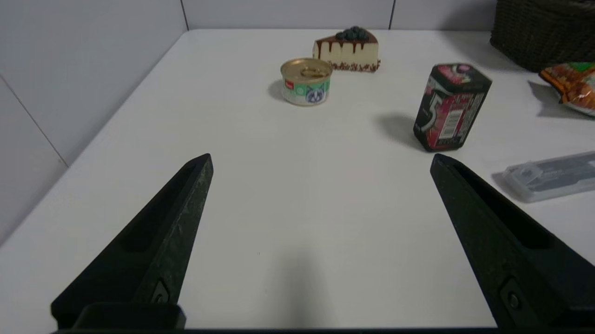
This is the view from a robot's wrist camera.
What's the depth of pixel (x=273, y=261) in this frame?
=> 23.2 cm or so.
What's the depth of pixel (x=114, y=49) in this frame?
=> 38.5 cm or so.
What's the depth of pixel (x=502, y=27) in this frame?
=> 48.9 cm or so.
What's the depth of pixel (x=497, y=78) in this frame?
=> 43.7 cm or so.
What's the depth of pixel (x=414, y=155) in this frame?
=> 31.7 cm or so.
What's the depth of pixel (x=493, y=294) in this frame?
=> 8.3 cm or so.
